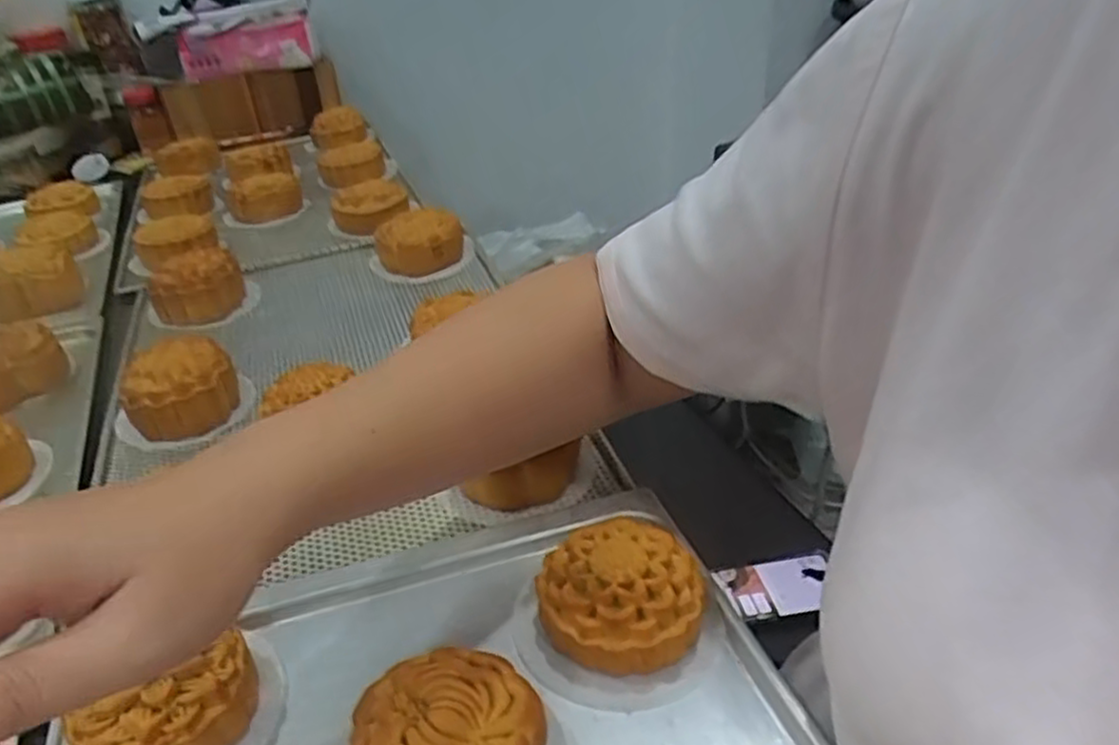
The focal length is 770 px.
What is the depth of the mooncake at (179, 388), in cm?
53.1
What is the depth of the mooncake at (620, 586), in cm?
35.4
